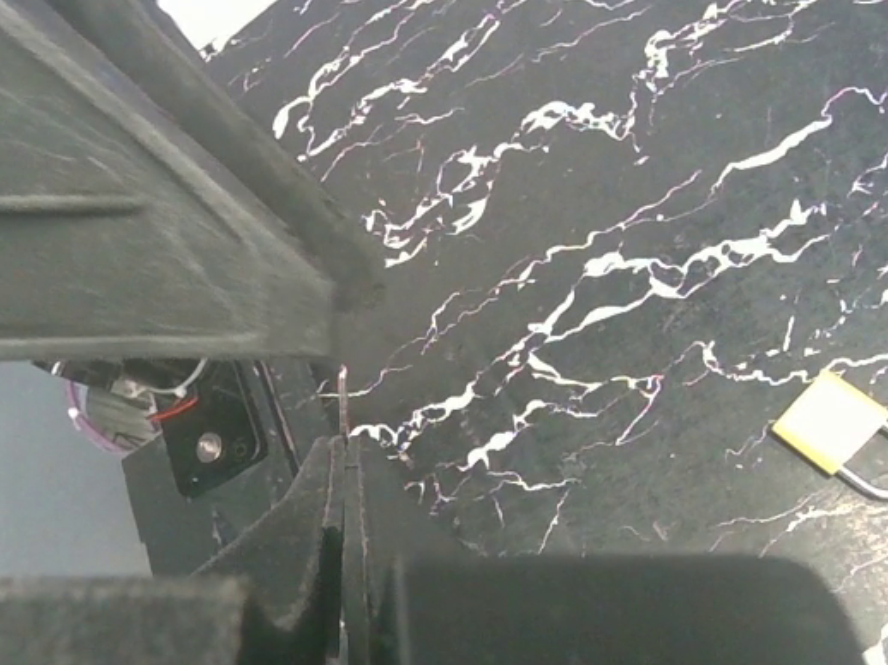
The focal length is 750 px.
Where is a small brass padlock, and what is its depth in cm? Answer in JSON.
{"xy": [834, 419], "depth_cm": 32.1}
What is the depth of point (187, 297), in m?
0.116
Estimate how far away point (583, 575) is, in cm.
3.4
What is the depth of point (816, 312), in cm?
34.7
